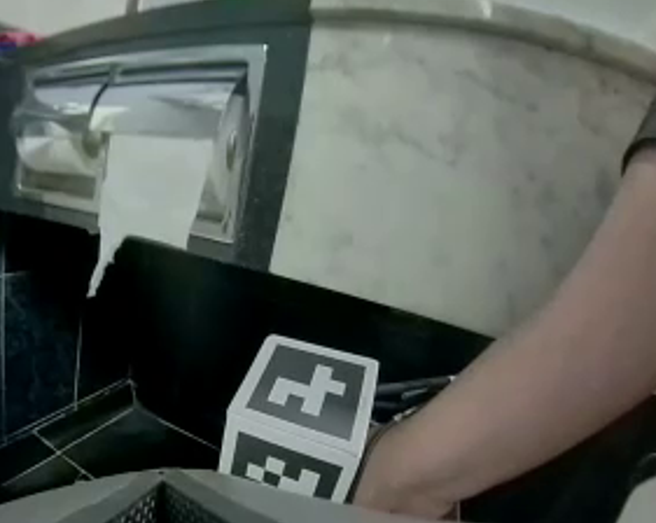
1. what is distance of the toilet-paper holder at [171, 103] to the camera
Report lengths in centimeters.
About 27.8 cm.
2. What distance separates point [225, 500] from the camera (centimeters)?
About 7.9 cm.
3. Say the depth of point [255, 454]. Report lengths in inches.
About 6.1 in.
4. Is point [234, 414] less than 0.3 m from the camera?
Yes.
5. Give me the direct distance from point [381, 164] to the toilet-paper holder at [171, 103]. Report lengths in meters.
About 0.182 m.
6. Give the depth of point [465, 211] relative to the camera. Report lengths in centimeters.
About 25.7 cm.
